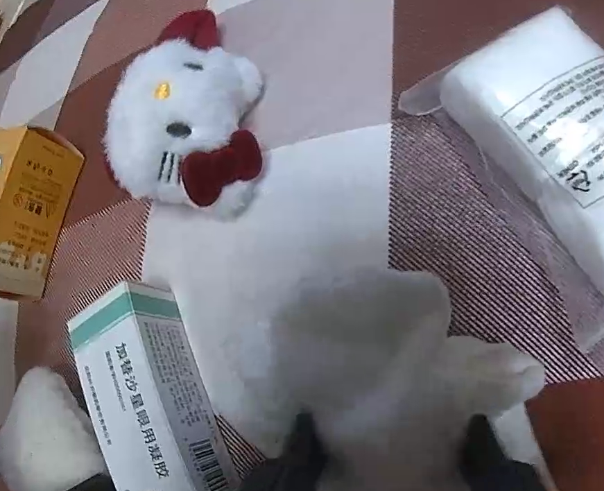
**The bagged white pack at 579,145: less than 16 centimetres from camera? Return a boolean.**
true

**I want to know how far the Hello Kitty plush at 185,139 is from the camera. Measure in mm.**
139 millimetres

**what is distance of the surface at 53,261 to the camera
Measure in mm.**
206 millimetres

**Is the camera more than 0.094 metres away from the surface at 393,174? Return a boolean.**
true

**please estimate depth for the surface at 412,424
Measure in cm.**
10.4 centimetres

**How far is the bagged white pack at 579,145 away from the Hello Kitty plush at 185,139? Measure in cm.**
12.3 centimetres

